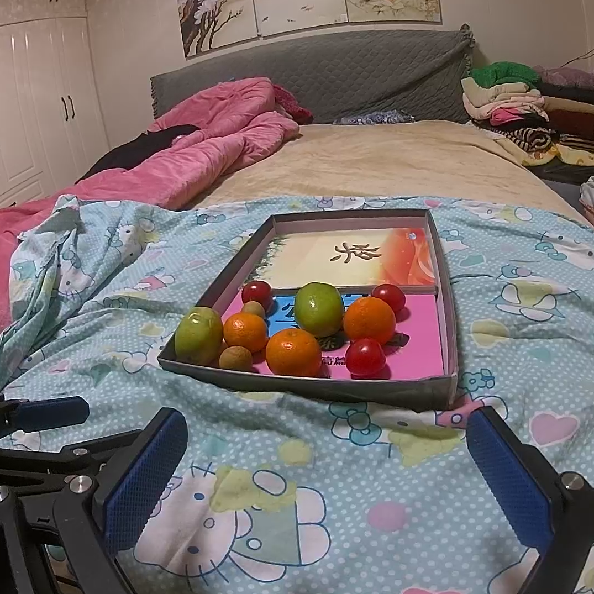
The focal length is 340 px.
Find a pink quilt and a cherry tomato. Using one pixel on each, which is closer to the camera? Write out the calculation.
Pink quilt: pixel (236, 105), depth: about 148.2 cm
Cherry tomato: pixel (364, 357), depth: about 23.7 cm
Comparison: 23.7 < 148.2
Answer: cherry tomato
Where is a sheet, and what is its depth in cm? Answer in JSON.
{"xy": [303, 519], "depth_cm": 17.6}
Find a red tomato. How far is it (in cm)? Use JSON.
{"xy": [257, 290], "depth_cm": 32.4}
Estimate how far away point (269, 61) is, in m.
1.700
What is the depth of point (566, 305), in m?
0.266
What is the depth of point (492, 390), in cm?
22.5
